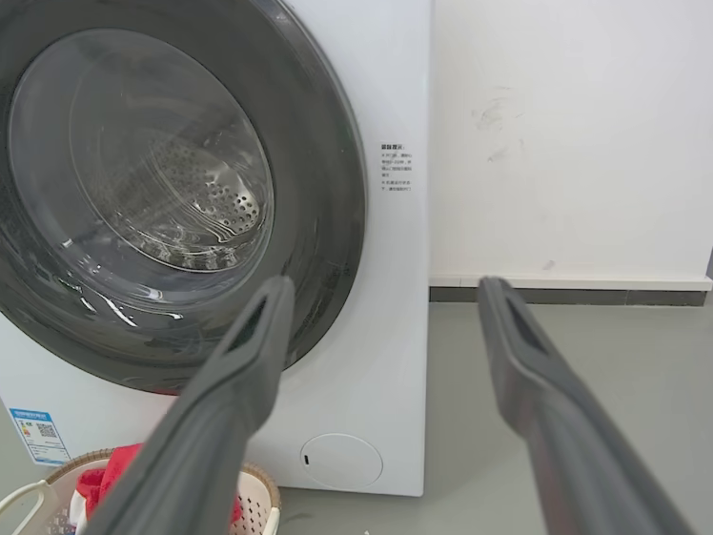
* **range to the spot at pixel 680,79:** 90 centimetres.
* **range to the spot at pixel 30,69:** 48 centimetres.
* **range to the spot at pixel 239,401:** 8 centimetres.
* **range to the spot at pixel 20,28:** 44 centimetres.
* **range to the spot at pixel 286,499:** 71 centimetres.
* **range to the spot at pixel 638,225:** 104 centimetres.
